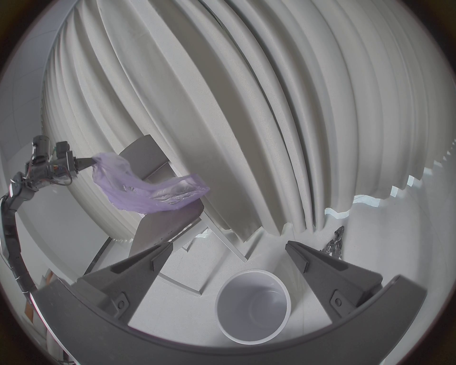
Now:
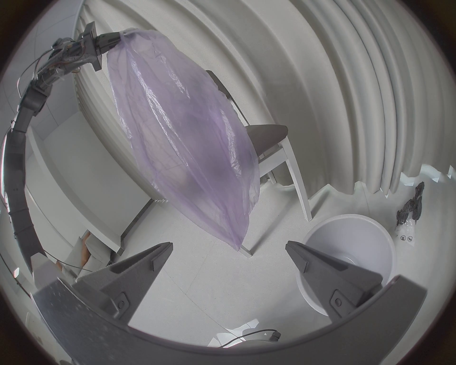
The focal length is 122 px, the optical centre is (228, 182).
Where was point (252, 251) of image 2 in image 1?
[201, 291]
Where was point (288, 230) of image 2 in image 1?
[228, 271]
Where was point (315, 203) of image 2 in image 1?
[250, 245]
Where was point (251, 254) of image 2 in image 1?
[201, 293]
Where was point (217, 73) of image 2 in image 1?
[156, 141]
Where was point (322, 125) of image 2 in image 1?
[243, 188]
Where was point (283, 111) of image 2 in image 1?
[205, 184]
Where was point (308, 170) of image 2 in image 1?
[237, 221]
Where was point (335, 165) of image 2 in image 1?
[260, 216]
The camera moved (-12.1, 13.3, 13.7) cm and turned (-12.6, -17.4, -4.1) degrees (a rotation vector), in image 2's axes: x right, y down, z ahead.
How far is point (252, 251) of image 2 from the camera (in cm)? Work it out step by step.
Match in image 1: (201, 291)
Lens distortion: too large to triangulate
Estimated depth ≈ 55.0 cm
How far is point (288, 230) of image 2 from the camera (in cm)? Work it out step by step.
Match in image 1: (228, 271)
Lens distortion: too large to triangulate
Estimated depth ≈ 52.2 cm
